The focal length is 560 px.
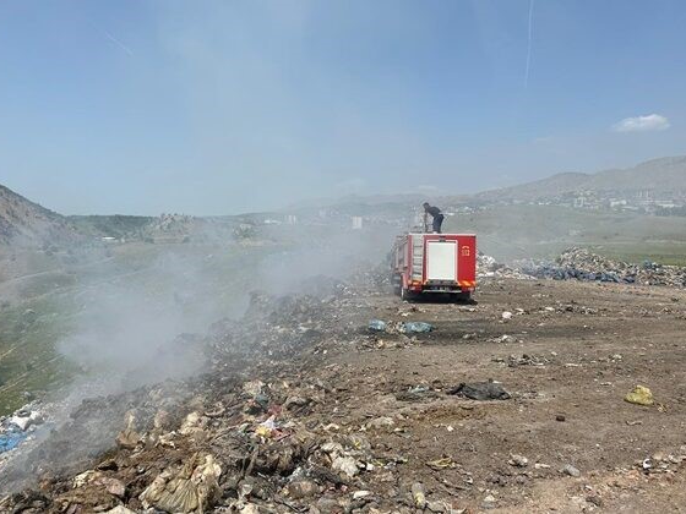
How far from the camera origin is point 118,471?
5437 mm

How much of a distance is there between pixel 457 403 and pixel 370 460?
1903 millimetres

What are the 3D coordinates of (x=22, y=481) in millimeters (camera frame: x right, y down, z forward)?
(-4512, 3169, 7866)

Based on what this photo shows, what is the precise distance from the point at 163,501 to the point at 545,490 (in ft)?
10.7

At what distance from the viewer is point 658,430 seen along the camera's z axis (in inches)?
242

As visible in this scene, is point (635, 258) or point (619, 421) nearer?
point (619, 421)

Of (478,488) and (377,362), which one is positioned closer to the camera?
(478,488)

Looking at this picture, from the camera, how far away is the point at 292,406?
7.44 metres

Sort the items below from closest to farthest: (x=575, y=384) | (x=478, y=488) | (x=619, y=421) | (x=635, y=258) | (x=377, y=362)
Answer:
1. (x=478, y=488)
2. (x=619, y=421)
3. (x=575, y=384)
4. (x=377, y=362)
5. (x=635, y=258)

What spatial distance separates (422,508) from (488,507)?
56 centimetres

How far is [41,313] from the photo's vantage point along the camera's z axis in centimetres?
4951

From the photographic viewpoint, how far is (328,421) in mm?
6713

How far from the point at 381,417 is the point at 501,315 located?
7.61 meters

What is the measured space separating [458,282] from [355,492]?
10818 millimetres

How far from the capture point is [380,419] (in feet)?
21.3

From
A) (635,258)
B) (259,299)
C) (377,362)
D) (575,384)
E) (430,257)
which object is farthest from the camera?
(635,258)

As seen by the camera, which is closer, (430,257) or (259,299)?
(430,257)

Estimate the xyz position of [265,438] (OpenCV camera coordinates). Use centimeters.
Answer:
(-84, 196, 604)

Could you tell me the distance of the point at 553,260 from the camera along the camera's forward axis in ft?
102

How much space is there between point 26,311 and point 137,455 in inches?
2008

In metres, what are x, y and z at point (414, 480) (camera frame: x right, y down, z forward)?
(0.65, 2.04, 5.12)

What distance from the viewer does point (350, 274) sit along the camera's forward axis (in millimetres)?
22894

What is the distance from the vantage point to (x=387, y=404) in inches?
279
